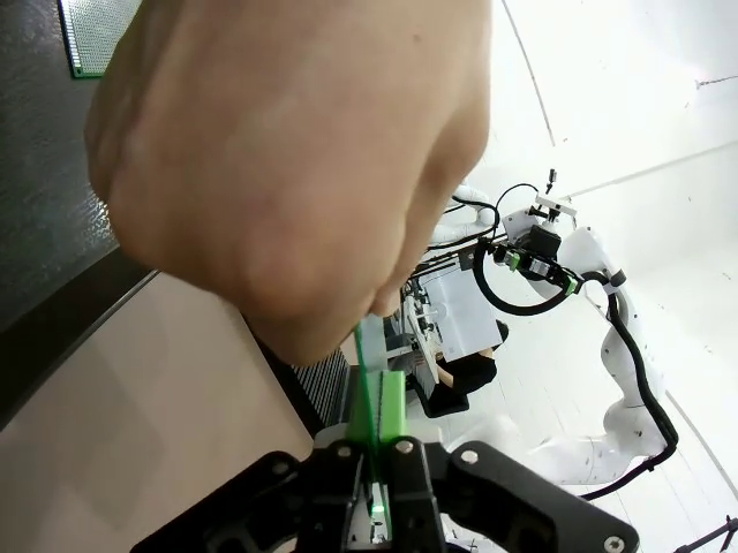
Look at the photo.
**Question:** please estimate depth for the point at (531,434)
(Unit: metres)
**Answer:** Depth: 3.45 m.

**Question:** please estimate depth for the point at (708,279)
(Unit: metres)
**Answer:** Depth: 3.85 m.

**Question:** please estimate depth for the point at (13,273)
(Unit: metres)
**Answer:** Depth: 0.17 m.

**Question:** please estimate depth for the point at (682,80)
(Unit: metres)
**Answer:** Depth: 3.35 m.

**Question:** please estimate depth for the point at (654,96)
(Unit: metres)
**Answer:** Depth: 3.50 m.

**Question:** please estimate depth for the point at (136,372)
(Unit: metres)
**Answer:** Depth: 0.26 m.

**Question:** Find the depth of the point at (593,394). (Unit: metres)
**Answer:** Looks like 3.50 m.

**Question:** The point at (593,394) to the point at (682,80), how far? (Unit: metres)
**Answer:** I get 3.63 m.

